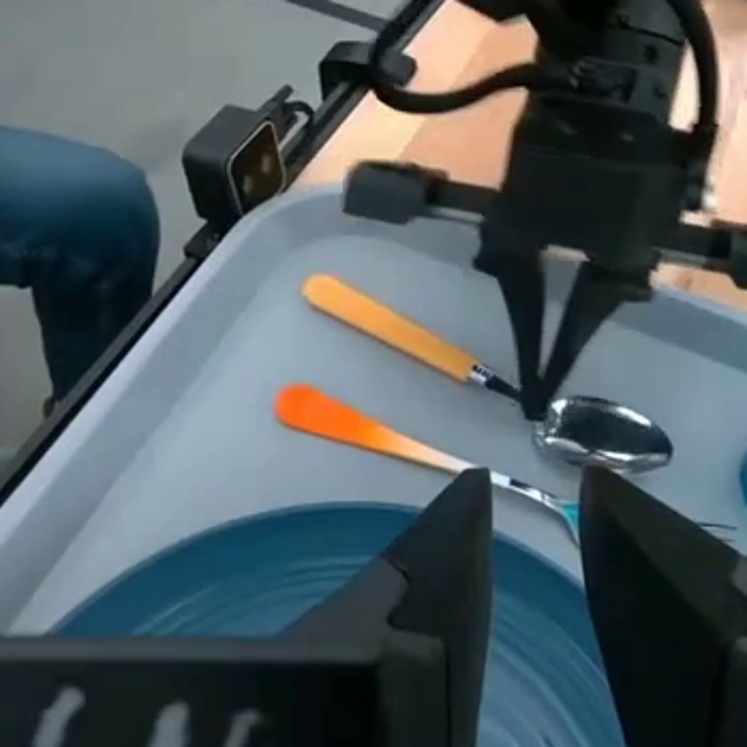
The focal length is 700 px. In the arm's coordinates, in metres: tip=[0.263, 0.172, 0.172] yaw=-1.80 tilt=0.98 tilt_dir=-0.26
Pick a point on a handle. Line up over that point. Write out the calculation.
Handle: at (330, 296)
Where the gripper would land: (467, 707)
Error right in the picture ≈ -0.070 m
Error up in the picture ≈ 0.185 m
Picture right, in the arm's axes = (cos(yaw), sin(yaw)) = (cos(-1.80), sin(-1.80)) = (-0.227, -0.974)
Picture up, in the arm's axes = (-sin(yaw), cos(yaw)) = (0.974, -0.227)
Move = error right × picture right + error up × picture up = -0.070 × (-0.227, -0.974) + 0.185 × (0.974, -0.227) = (0.196, 0.026) m
Goal = tip + move = (0.263, 0.172) + (0.196, 0.026) = (0.459, 0.198) m
Distance to move = √(0.196² + 0.026²) = 0.198 m
Lined up before moving (within 0.02 m)? 0.198 ≥ 0.02, so no
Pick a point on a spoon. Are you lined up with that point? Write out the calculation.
Spoon: at (593, 433)
Where the gripper would land: (467, 707)
Error right in the picture ≈ 0.056 m
Error up in the picture ≈ 0.114 m
Picture right, in the arm's axes = (cos(yaw), sin(yaw)) = (cos(-1.80), sin(-1.80)) = (-0.227, -0.974)
Picture up, in the arm's axes = (-sin(yaw), cos(yaw)) = (0.974, -0.227)
Move = error right × picture right + error up × picture up = 0.056 × (-0.227, -0.974) + 0.114 × (0.974, -0.227) = (0.098, -0.080) m
Goal = tip + move = (0.263, 0.172) + (0.098, -0.080) = (0.361, 0.092) m
Distance to move = √(0.098² + (-0.080)²) = 0.127 m
Lined up (within 0.02 m)? 0.127 ≥ 0.02, so no
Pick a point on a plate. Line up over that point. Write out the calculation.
Plate: at (232, 585)
Where the gripper would land: (467, 707)
Error right in the picture ≈ -0.087 m
Error up in the picture ≈ 0.036 m
Picture right, in the arm's axes = (cos(yaw), sin(yaw)) = (cos(-1.80), sin(-1.80)) = (-0.227, -0.974)
Picture up, in the arm's axes = (-sin(yaw), cos(yaw)) = (0.974, -0.227)
Move = error right × picture right + error up × picture up = -0.087 × (-0.227, -0.974) + 0.036 × (0.974, -0.227) = (0.055, 0.077) m
Goal = tip + move = (0.263, 0.172) + (0.055, 0.077) = (0.318, 0.249) m
Distance to move = √(0.055² + 0.077²) = 0.095 m
Lined up before moving (within 0.02 m)? 0.095 ≥ 0.02, so no
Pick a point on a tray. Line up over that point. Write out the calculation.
Tray: at (174, 459)
Where the gripper would land: (467, 707)
Error right in the picture ≈ -0.125 m
Error up in the picture ≈ 0.093 m
Picture right, in the arm's axes = (cos(yaw), sin(yaw)) = (cos(-1.80), sin(-1.80)) = (-0.227, -0.974)
Picture up, in the arm's axes = (-sin(yaw), cos(yaw)) = (0.974, -0.227)
Move = error right × picture right + error up × picture up = -0.125 × (-0.227, -0.974) + 0.093 × (0.974, -0.227) = (0.119, 0.101) m
Goal = tip + move = (0.263, 0.172) + (0.119, 0.101) = (0.382, 0.273) m
Distance to move = √(0.119² + 0.101²) = 0.156 m
Lined up before moving (within 0.02 m)? 0.156 ≥ 0.02, so no
